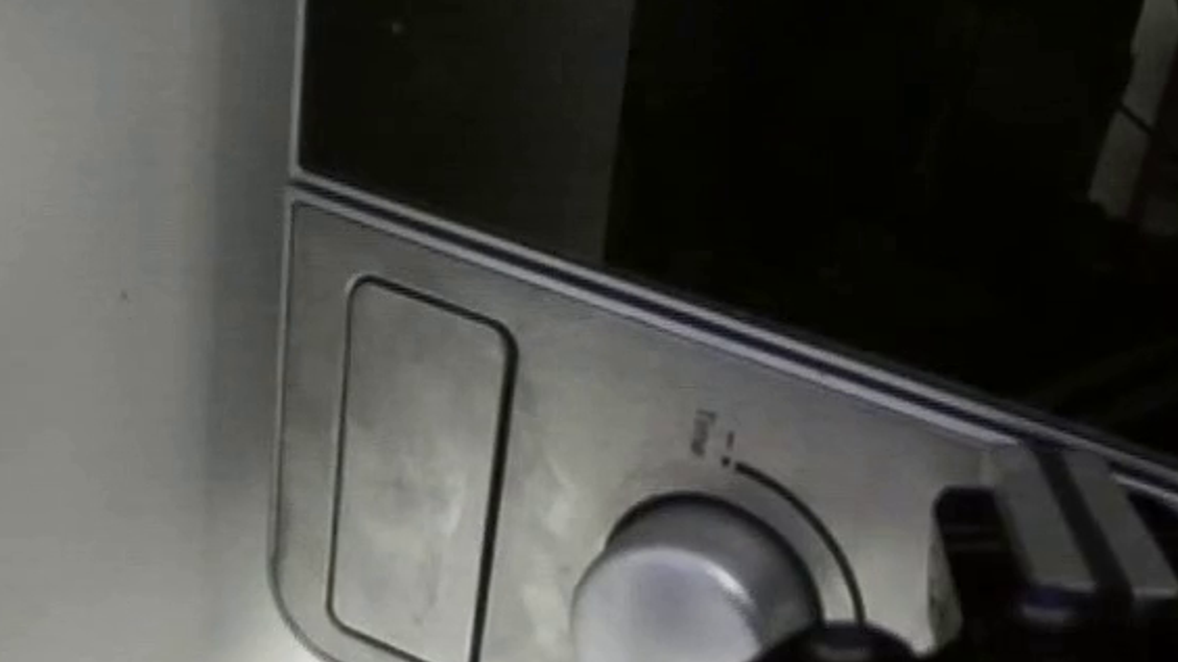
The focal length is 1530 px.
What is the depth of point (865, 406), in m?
0.194
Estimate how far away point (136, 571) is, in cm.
23.2
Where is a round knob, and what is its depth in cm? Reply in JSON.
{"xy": [698, 589], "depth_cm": 19.9}
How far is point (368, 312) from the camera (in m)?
0.218
